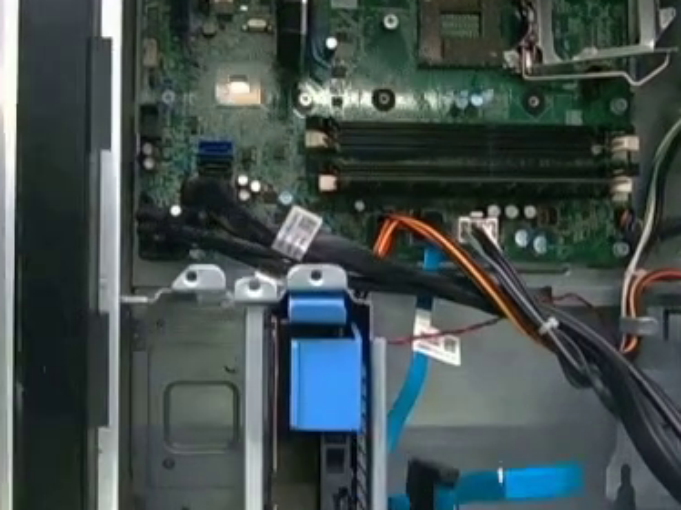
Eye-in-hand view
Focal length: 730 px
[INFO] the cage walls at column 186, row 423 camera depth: 14.0 inches
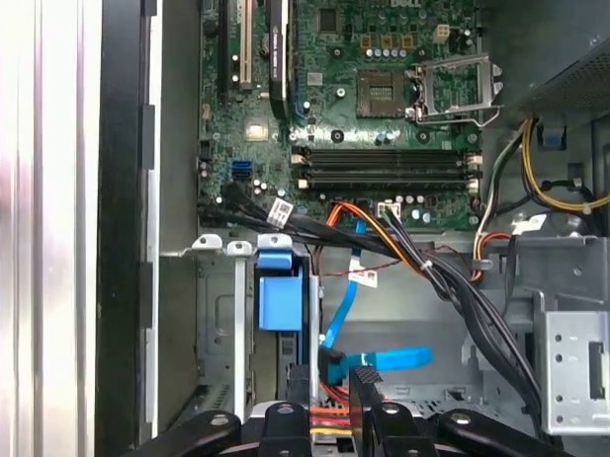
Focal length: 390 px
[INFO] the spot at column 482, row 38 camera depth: 13.8 inches
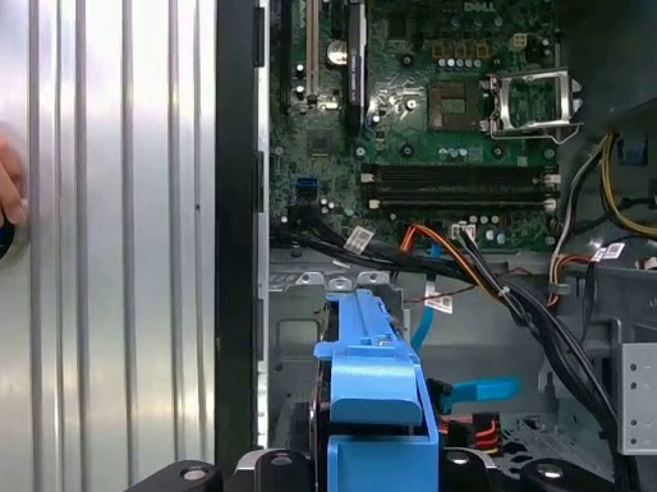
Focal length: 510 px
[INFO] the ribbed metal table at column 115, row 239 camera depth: 17.0 inches
